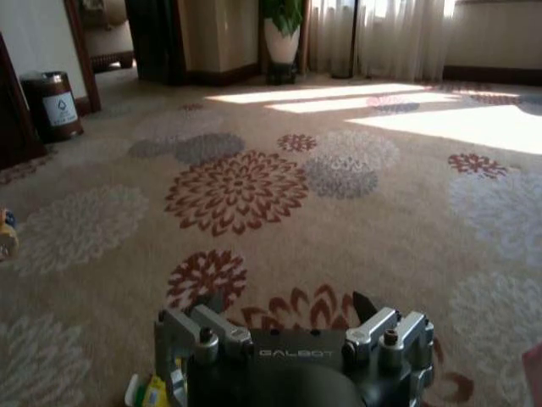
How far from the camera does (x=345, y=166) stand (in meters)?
1.21

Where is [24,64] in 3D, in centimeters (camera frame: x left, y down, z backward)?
(155.5, -66.4, -171.7)

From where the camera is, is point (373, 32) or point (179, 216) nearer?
point (179, 216)

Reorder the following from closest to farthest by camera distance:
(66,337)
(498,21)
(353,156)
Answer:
(66,337), (353,156), (498,21)

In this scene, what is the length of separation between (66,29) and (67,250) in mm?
1661

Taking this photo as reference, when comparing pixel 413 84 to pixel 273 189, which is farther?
pixel 413 84

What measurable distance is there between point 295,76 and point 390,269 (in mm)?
2345

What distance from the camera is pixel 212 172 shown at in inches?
47.71

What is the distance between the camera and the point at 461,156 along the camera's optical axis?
4.056ft

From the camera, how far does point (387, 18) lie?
2.46 metres

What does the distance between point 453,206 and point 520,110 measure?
1.26 m

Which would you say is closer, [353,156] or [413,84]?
[353,156]

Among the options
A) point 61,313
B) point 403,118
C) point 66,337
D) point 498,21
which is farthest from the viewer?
point 498,21

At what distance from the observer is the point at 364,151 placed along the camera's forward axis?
1.32m

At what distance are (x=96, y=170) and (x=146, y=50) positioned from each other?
205.8 cm

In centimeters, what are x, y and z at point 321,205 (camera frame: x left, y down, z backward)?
(-16.7, -0.2, -97.7)

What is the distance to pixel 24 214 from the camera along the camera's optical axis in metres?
1.01

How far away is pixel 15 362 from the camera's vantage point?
573 mm

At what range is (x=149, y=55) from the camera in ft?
9.57

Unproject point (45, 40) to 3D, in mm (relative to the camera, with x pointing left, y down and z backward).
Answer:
(1490, -809, -1790)

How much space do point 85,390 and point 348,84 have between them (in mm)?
2446

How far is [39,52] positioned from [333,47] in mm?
2421

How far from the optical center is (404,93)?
2132 millimetres
